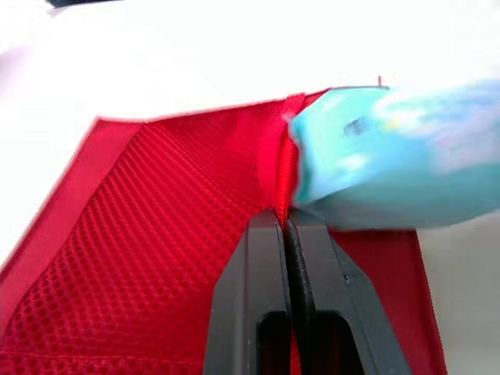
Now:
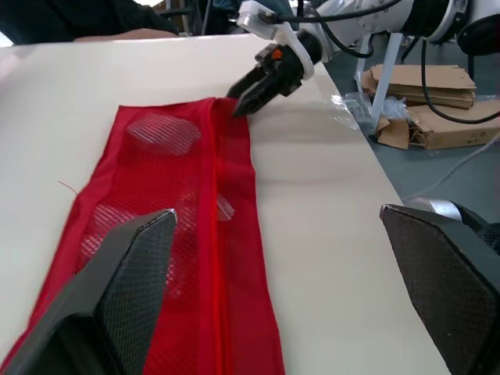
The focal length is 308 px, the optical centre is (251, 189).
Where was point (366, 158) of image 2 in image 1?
out of view
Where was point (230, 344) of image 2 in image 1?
out of view
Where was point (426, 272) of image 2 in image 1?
on the gripper
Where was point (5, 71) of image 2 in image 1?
[18, 46]
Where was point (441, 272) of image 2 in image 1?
on the gripper
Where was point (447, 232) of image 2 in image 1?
on the gripper
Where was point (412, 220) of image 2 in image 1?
on the gripper
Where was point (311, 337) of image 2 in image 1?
out of view
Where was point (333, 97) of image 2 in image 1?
out of view
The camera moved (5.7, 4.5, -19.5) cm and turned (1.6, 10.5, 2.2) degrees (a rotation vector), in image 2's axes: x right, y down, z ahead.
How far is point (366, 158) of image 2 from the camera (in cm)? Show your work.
In image 1: out of view, so can't triangulate
Depth by eye ≈ 34.5 cm
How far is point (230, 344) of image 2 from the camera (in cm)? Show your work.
In image 1: out of view, so can't triangulate
Depth by eye ≈ 19.9 cm
